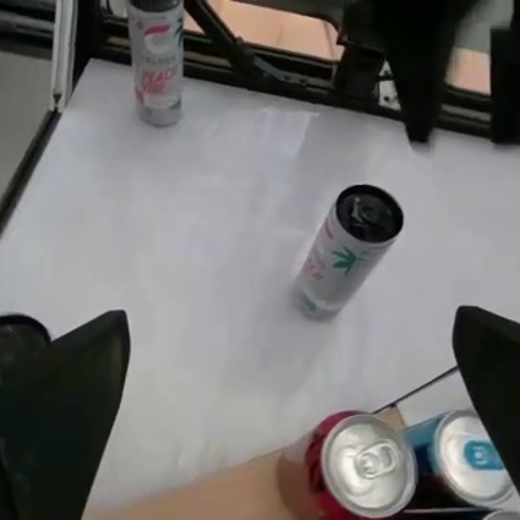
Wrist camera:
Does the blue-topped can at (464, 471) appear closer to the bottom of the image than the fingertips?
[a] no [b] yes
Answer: [b]
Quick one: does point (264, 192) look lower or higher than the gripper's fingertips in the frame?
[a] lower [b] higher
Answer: [b]
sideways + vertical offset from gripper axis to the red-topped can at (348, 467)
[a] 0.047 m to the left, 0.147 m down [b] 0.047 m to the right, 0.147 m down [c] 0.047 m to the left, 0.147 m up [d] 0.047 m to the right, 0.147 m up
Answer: [b]
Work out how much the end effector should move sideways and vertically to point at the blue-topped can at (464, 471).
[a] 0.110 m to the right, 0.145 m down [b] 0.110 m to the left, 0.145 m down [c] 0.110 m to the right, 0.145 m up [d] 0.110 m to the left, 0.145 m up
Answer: [a]
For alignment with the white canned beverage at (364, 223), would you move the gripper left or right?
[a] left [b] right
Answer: [b]
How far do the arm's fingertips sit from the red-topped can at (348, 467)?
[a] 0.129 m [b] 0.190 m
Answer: [b]
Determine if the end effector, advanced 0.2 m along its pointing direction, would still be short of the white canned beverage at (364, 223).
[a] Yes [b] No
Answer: [a]
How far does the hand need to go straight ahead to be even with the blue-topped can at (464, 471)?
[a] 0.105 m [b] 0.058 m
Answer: [a]
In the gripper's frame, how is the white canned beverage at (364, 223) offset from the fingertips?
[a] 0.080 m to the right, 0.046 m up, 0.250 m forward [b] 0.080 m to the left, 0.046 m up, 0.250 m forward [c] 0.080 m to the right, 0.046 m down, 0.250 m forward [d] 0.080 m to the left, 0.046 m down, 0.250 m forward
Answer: [c]
